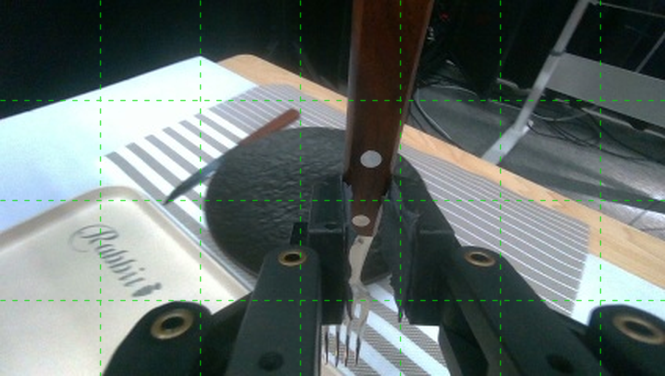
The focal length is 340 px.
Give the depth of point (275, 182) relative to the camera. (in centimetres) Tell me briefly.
I'd say 34.5 centimetres.
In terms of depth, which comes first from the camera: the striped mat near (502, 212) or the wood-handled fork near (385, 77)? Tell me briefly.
Going with the wood-handled fork.
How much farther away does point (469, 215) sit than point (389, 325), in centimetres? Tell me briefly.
Roughly 9.0 centimetres.
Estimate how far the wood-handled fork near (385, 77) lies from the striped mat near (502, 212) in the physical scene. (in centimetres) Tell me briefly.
Around 32.8 centimetres, point to point.
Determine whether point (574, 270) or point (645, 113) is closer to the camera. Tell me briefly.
Going with point (574, 270).
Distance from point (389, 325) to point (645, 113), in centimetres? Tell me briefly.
About 154.3 centimetres apart.
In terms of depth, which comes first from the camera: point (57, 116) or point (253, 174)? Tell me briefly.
Point (253, 174) is in front.
